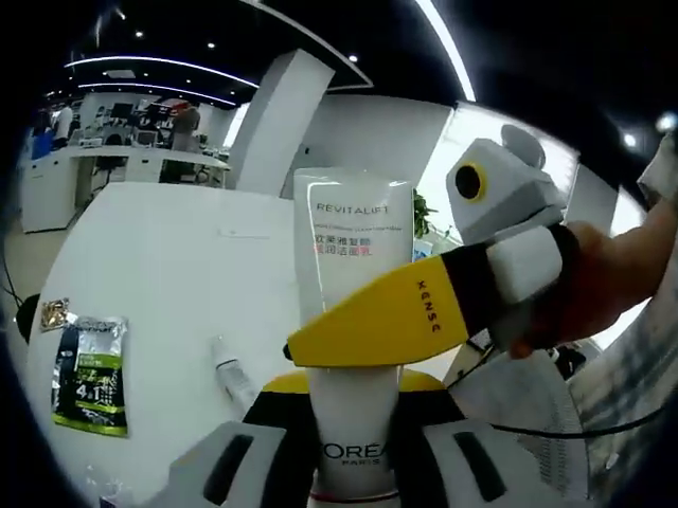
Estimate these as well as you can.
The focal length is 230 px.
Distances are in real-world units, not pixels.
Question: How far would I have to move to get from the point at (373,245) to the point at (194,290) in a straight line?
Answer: Best guess: 0.334 meters.

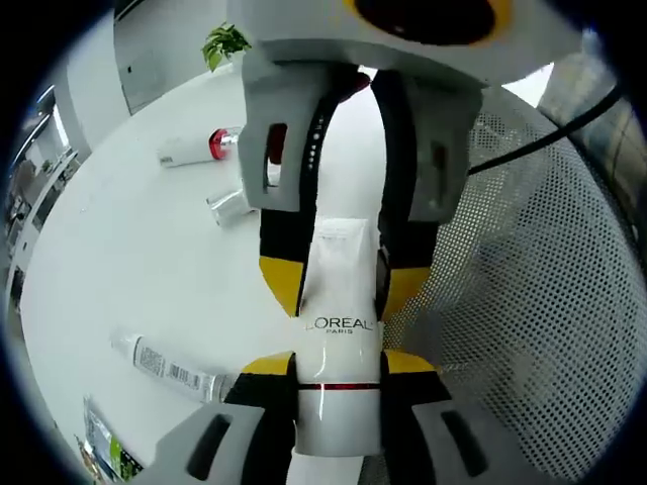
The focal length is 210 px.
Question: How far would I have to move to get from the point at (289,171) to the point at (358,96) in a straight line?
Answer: Best guess: 0.490 meters.

